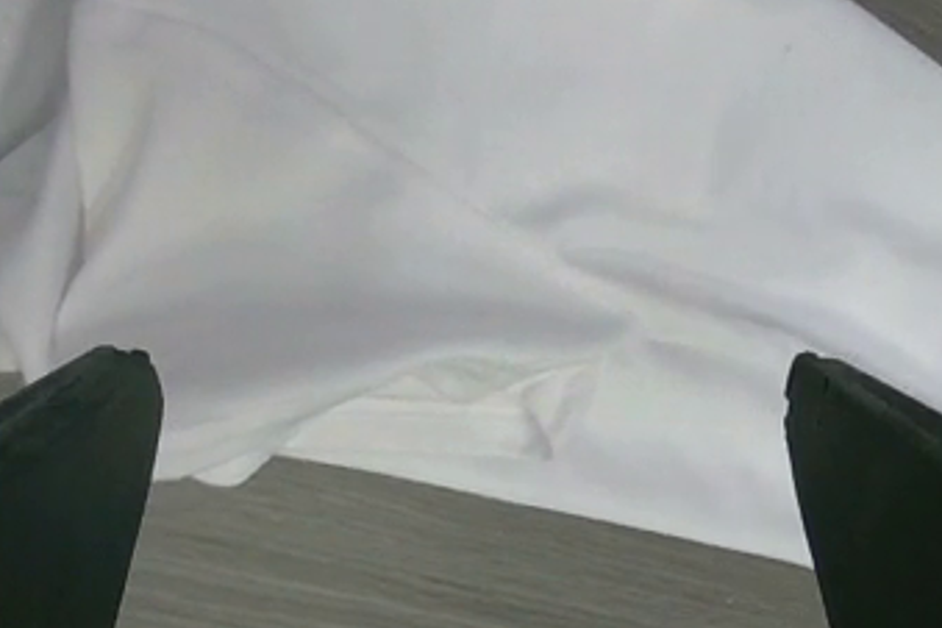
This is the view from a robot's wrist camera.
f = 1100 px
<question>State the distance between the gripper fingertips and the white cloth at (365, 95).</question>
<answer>About 15.8 centimetres</answer>
